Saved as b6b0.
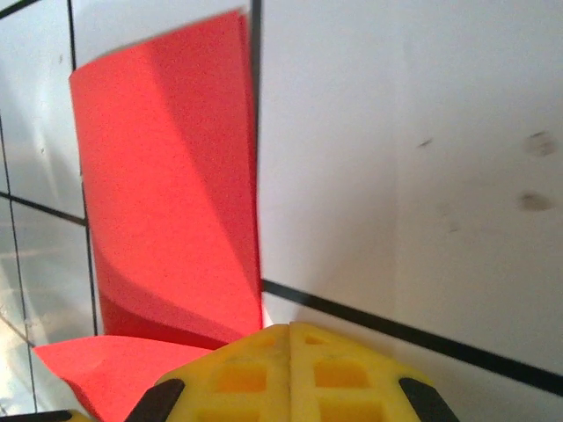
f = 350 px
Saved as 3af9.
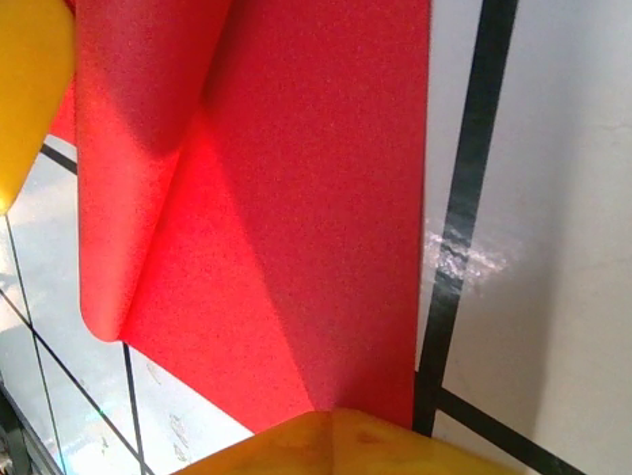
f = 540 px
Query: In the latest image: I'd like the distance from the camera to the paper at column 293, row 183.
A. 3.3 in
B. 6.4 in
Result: A. 3.3 in
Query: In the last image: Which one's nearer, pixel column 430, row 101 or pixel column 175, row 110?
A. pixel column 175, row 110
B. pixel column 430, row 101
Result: B. pixel column 430, row 101
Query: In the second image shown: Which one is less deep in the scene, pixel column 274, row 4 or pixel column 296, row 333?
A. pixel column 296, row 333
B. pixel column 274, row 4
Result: B. pixel column 274, row 4
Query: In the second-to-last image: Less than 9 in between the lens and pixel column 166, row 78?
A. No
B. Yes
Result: B. Yes
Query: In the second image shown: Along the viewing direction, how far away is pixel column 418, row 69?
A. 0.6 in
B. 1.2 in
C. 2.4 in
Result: C. 2.4 in
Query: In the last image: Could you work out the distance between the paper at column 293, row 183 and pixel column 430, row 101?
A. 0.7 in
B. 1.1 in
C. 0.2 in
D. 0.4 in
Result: B. 1.1 in
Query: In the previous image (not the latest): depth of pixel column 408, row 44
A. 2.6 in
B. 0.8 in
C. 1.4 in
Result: A. 2.6 in
